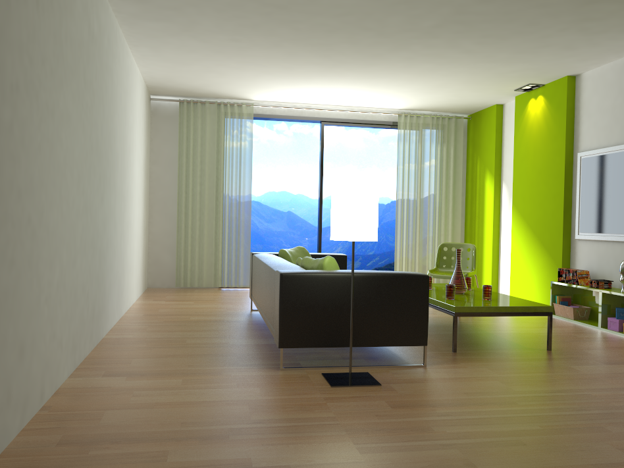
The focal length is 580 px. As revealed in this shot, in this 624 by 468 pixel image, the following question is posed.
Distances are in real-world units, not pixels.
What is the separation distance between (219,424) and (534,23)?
4038 millimetres

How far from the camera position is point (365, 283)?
381 cm

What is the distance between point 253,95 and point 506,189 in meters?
3.63

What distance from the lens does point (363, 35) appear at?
5.22m

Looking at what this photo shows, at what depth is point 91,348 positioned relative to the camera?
13.6 ft

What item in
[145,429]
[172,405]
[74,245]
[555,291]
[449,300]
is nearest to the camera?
[145,429]

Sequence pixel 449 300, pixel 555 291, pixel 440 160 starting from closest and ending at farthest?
pixel 449 300, pixel 555 291, pixel 440 160

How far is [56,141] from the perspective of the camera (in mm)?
3078

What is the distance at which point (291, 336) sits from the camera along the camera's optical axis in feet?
12.2

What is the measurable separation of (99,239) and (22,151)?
192 centimetres

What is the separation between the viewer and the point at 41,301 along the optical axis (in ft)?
9.38

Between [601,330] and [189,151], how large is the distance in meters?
5.46

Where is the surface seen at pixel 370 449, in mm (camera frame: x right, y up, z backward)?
(245, -906, -2460)

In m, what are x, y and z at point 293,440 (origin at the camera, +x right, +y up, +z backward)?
(-0.08, -0.90, -2.55)

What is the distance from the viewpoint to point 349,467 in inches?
89.4

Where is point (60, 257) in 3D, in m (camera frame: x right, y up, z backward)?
(-1.39, -0.13, -3.23)

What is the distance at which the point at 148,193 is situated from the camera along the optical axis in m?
7.94

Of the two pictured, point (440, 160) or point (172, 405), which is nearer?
point (172, 405)

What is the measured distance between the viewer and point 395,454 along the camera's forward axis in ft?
7.91

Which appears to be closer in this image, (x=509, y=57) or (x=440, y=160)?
(x=509, y=57)

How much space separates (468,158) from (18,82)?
730 centimetres

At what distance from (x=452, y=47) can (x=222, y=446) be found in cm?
439

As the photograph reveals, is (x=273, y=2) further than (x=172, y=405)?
Yes
